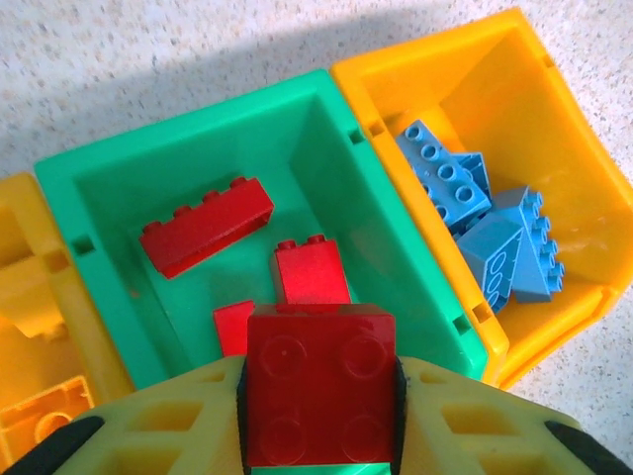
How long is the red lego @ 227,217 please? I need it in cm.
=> Maybe 6.2 cm.
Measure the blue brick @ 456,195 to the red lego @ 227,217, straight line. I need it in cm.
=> They're about 11.9 cm apart.
